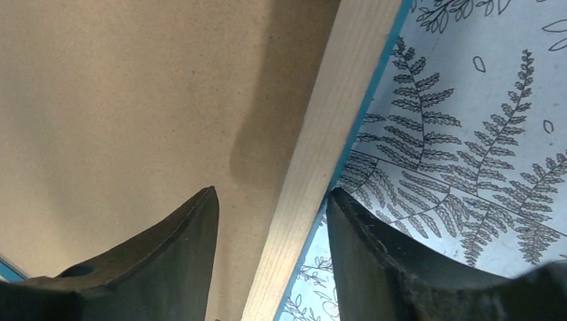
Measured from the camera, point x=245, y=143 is 0.154 metres away.
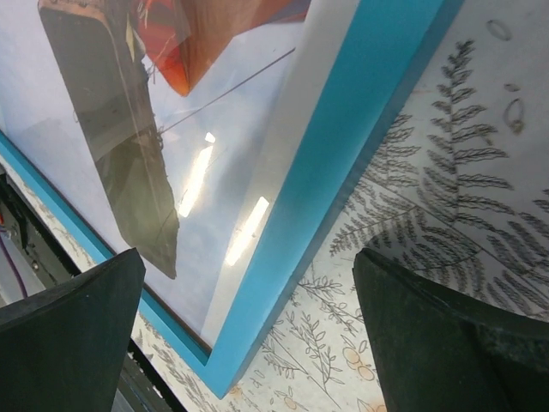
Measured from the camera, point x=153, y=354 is 0.350 metres away.
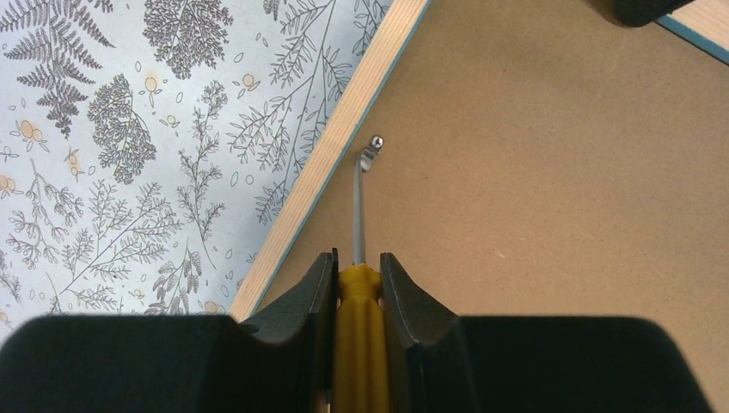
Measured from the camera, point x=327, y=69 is 0.212 metres away.
